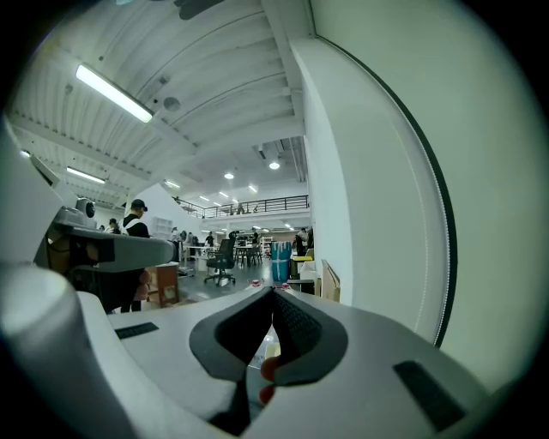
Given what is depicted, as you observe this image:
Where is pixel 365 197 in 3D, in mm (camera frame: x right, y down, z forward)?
(178, -44, 213)

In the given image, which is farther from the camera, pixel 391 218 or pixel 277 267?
pixel 277 267

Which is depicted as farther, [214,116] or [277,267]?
[277,267]

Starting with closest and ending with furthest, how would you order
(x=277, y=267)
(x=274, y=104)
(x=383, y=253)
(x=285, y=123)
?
1. (x=383, y=253)
2. (x=274, y=104)
3. (x=285, y=123)
4. (x=277, y=267)

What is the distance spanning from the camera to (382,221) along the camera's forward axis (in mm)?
197

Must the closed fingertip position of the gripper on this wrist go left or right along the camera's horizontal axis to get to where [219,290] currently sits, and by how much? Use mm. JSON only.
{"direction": "left", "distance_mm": 1076}

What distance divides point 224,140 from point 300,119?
125.7cm

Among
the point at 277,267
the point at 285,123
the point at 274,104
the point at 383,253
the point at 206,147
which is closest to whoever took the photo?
the point at 383,253

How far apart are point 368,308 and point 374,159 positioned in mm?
298

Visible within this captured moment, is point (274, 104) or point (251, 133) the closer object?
point (274, 104)

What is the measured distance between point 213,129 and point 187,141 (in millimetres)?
580

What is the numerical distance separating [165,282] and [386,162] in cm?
271.9

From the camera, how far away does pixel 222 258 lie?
2681mm

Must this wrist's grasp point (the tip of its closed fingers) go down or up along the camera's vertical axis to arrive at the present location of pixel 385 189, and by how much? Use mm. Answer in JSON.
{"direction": "up", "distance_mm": 116}

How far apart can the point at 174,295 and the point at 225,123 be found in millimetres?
2939

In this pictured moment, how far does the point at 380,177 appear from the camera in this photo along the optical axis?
0.209 m

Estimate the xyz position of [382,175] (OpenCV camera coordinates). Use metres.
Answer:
(0.223, -0.093, 0.208)

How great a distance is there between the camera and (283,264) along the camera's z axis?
9.394 feet

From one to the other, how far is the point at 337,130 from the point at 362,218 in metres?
0.216

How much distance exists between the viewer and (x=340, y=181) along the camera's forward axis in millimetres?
250

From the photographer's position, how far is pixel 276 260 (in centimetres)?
292.2

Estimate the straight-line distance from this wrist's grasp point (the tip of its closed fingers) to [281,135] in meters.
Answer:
2.046

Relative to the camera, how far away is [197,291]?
7.113ft

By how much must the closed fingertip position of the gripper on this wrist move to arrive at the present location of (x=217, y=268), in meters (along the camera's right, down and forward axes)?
(-1.269, 1.048, 2.592)

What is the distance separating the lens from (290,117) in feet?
5.321

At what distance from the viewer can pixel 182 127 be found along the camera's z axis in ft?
4.866

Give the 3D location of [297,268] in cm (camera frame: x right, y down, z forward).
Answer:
(50.4, 101.2, 257.6)
